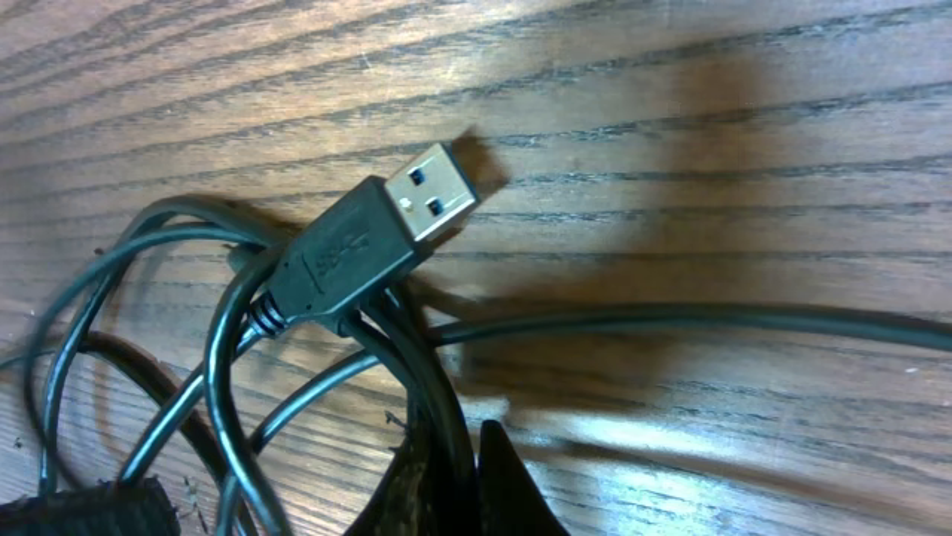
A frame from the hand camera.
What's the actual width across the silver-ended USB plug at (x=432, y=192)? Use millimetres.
12 mm
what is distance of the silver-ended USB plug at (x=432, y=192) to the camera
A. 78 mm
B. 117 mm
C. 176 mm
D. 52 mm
A.
